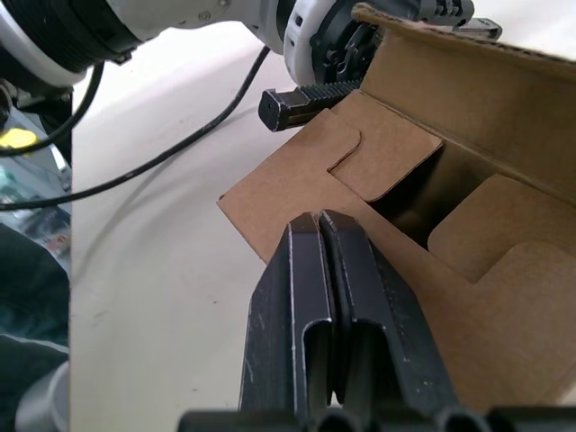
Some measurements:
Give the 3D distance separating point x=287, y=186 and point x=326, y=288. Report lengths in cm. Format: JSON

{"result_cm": 6.3}

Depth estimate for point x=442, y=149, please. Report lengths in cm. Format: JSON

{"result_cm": 11.3}

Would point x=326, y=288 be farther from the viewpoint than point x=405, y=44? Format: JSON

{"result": false}

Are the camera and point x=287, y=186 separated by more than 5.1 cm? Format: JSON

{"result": true}

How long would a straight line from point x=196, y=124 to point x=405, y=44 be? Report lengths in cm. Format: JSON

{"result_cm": 19.1}

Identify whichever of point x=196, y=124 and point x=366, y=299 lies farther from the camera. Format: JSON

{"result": "point x=196, y=124"}

